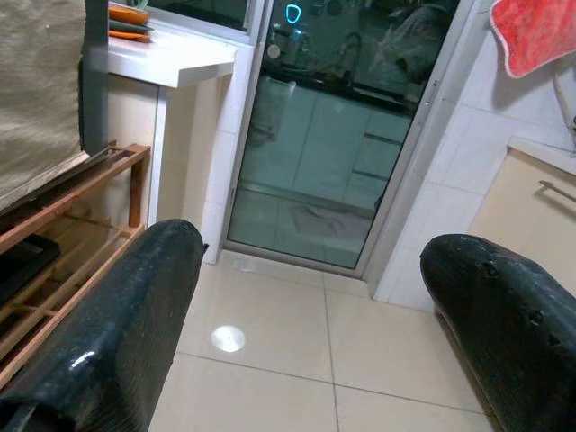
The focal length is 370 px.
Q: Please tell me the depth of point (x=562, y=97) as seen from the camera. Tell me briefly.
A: I'd say 94.0 cm.
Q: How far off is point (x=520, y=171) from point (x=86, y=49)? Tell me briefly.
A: approx 104.0 cm
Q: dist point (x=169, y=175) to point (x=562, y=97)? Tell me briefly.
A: I'd say 100.6 cm.
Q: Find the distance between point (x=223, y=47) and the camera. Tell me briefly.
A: It's roughly 106.3 cm from the lens.
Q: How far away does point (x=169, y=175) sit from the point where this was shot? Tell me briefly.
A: Close to 77.6 cm.
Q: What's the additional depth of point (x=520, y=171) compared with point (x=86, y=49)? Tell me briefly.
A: Point (x=520, y=171) is 54.7 cm farther back.
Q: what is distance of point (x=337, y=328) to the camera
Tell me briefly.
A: Close to 118.6 cm.
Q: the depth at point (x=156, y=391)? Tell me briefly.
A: The depth is 7.0 cm.
